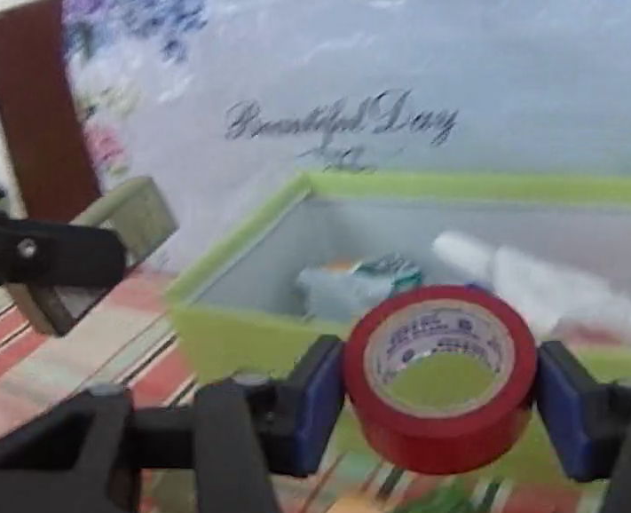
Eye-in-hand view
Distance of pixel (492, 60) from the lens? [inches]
14.1in
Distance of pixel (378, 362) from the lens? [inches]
5.6in
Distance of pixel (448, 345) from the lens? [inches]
5.8in
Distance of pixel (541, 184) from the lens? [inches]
14.6in
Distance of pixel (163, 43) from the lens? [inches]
18.3in
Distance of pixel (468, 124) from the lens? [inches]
15.1in
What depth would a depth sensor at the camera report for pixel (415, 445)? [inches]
4.9in
